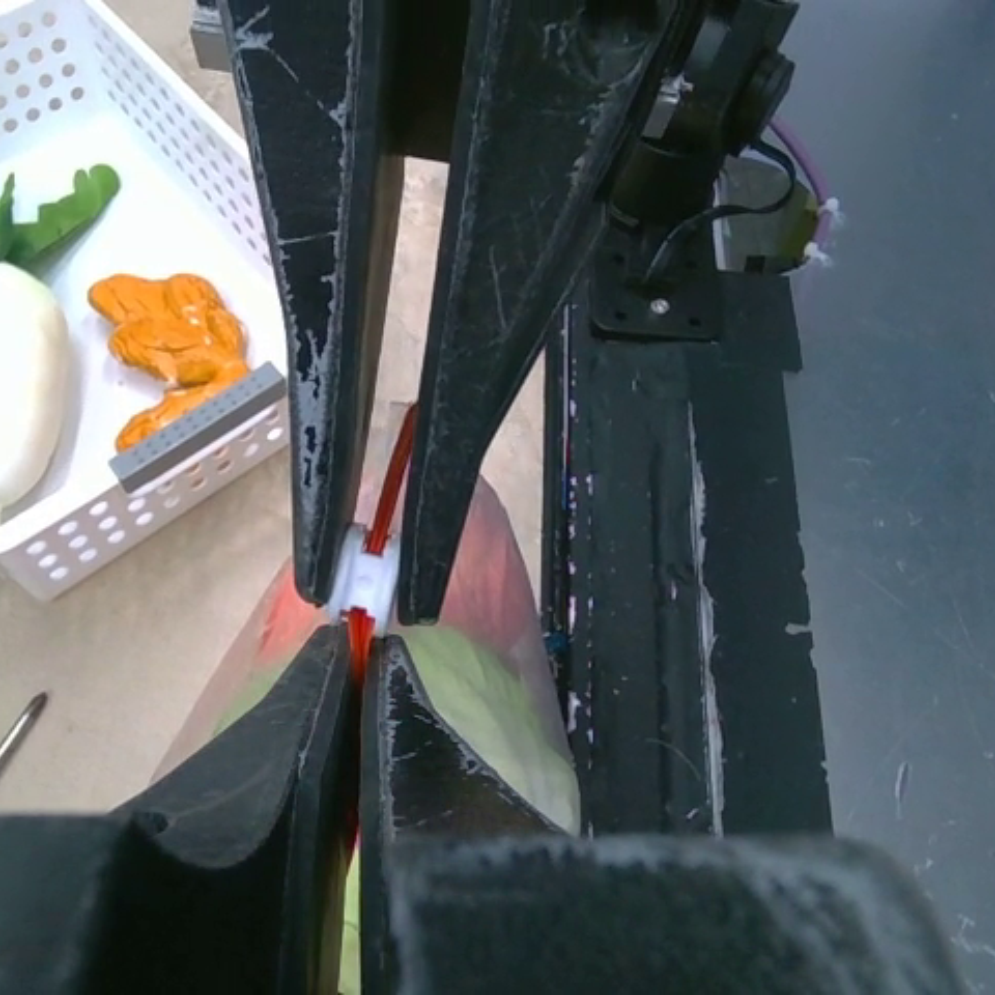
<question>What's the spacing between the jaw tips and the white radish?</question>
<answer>Something like 33.3 cm.</answer>
